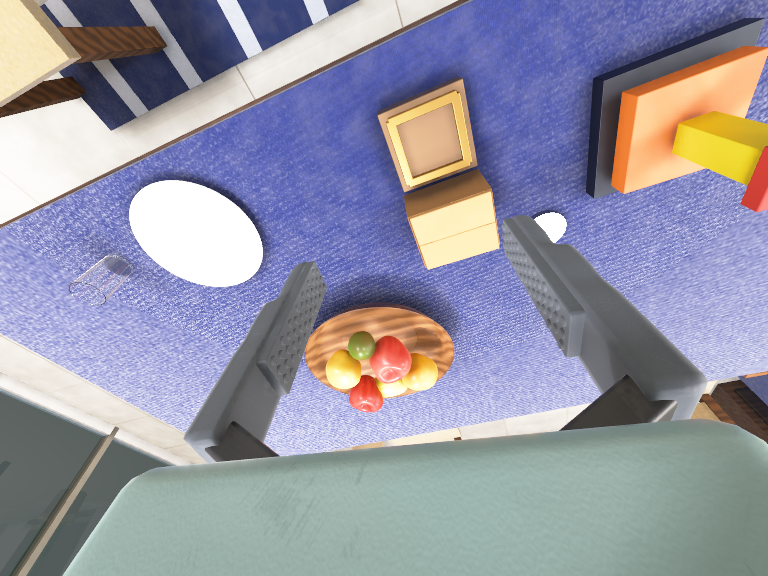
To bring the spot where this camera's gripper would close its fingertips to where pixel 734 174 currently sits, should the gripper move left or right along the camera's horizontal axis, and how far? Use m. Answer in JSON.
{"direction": "right", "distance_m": 0.477}

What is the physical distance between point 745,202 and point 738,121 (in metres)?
0.132

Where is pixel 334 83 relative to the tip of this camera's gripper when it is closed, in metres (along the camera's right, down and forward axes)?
(-0.095, -0.337, 0.389)

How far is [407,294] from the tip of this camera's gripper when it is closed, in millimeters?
715

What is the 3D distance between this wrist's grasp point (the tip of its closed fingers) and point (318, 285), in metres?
0.041

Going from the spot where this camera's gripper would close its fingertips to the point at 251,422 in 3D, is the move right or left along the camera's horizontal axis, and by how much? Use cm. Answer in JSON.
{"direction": "left", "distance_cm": 4.6}

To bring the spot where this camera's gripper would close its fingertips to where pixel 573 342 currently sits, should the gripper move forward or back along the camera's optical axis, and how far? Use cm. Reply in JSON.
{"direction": "back", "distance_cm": 5.6}

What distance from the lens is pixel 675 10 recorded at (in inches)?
18.52

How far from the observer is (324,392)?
1.170 meters

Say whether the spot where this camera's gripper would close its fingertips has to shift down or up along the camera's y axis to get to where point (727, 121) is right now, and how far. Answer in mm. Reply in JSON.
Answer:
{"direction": "up", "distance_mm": 229}

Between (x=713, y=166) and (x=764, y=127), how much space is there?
6.0 cm

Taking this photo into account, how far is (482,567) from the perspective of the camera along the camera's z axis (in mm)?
29

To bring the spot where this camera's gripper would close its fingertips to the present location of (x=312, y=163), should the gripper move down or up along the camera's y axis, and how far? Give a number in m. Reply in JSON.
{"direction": "up", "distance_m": 0.235}

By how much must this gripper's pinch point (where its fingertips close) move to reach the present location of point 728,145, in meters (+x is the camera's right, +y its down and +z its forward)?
(0.465, -0.182, 0.286)

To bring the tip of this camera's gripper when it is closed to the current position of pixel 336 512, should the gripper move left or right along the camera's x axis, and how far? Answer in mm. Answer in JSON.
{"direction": "left", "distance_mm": 16}

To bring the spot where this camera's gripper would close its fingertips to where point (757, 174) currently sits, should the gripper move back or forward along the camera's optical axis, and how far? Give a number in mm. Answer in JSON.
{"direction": "forward", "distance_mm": 246}

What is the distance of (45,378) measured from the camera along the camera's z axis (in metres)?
2.355

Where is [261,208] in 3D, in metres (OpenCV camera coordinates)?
(-0.270, -0.175, 0.670)

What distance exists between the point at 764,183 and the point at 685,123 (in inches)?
6.53

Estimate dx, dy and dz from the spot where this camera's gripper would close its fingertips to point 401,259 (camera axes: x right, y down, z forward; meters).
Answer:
(0.034, -0.058, 0.634)
